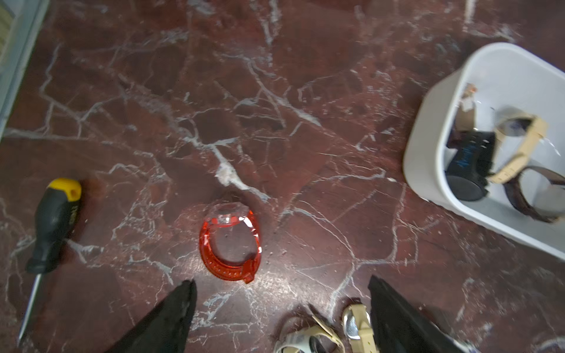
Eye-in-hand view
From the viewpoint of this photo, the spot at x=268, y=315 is 230 millimetres away.
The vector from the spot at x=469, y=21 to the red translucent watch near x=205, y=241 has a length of 423 millimetres.
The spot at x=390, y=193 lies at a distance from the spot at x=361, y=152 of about 62 millimetres.
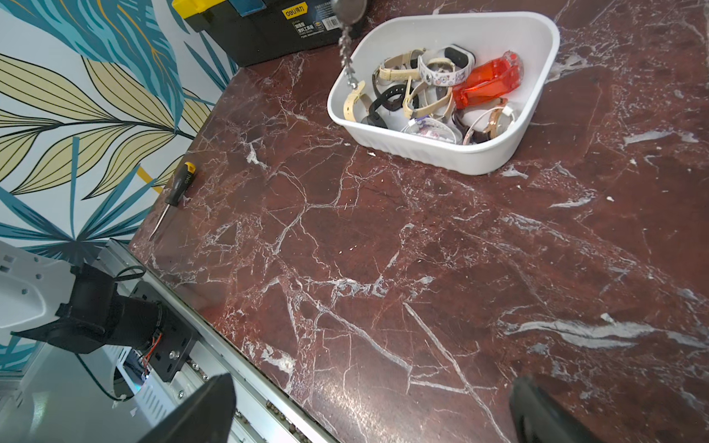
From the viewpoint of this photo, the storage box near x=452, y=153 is 279 millimetres away.
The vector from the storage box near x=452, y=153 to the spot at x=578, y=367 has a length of 199 millimetres.
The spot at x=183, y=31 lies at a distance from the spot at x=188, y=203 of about 382 millimetres.
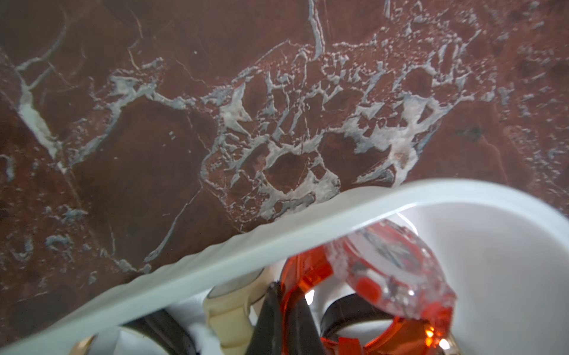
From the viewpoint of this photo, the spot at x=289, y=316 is 76 millimetres away.
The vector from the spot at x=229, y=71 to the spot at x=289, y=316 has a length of 118 millimetres.
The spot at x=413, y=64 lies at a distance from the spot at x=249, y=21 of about 95 millimetres.
